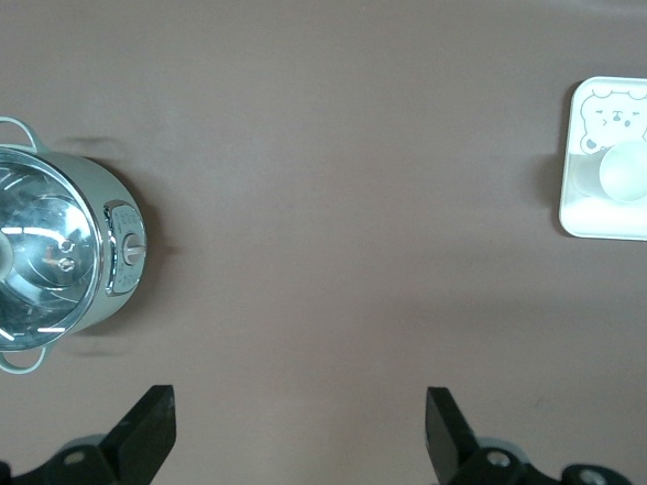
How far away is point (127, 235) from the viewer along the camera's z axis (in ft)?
1.767

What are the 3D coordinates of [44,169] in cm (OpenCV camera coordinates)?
(-31.9, -8.3, 48.8)

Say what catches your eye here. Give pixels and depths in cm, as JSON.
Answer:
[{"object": "tray", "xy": [588, 217], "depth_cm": 59.7}]

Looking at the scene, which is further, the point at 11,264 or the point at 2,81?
the point at 2,81

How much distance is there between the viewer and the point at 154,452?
135mm

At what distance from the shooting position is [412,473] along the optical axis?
65.0cm

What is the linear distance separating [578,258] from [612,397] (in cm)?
22.1

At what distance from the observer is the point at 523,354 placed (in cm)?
62.9

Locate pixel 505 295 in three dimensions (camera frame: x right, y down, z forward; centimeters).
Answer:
(26.8, 7.8, 62.1)

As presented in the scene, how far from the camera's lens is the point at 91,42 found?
606 mm

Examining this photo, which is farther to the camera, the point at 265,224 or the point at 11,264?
the point at 265,224

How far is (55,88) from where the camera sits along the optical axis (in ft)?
2.011

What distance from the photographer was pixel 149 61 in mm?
606

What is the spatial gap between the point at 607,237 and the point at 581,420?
281mm

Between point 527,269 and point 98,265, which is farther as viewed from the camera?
point 527,269

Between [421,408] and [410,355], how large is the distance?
85 mm

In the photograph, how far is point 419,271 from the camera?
0.622 meters

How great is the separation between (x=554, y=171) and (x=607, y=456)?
0.445 m
